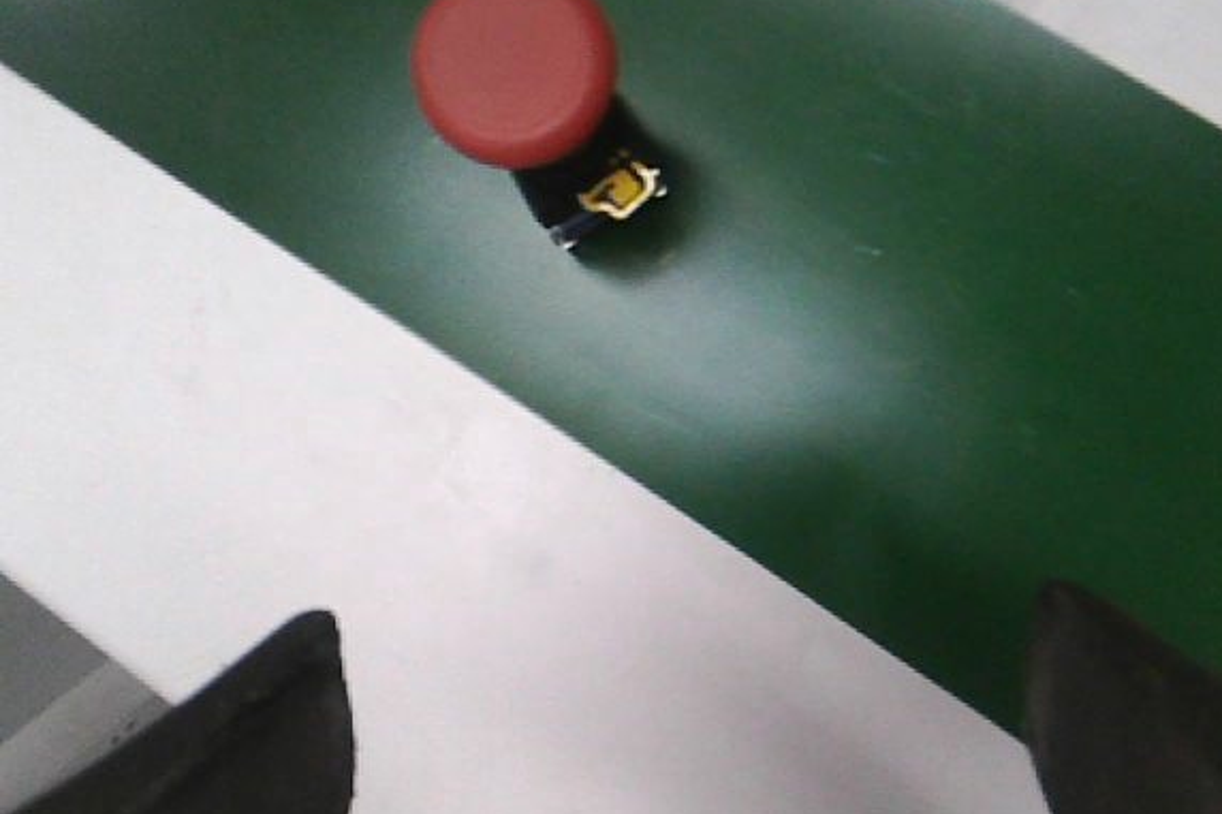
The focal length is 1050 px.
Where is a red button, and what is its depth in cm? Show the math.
Location: (515, 54)
Edges: (411, 65), (614, 65)
Size in the image = 614 − 411 = 203 px
True size ≈ 3.3 cm
Depth = focal length × true size / size in the image = 1050 × 3.3 / 203 = 17.1 cm
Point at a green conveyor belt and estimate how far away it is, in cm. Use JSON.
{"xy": [966, 325], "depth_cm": 25.1}
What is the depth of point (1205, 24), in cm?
31.9
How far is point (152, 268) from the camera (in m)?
0.347
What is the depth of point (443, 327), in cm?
26.4
